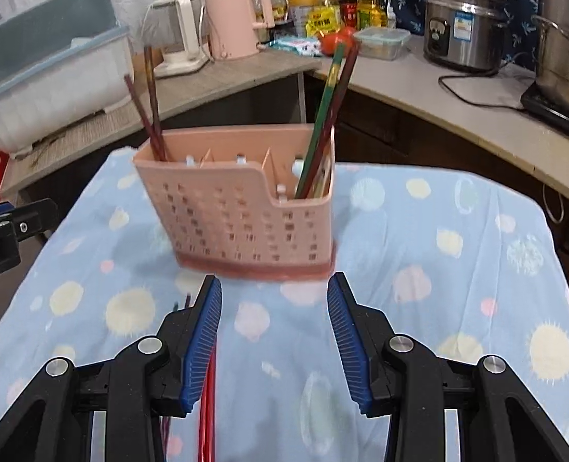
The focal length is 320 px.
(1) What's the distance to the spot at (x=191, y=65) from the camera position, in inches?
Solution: Approximately 29.0 inches.
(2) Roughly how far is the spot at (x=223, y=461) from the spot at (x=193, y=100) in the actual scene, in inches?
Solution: About 24.4 inches apart.
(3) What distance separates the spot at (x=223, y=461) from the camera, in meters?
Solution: I'd say 0.211 meters.
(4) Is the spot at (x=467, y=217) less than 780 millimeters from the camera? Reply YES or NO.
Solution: YES
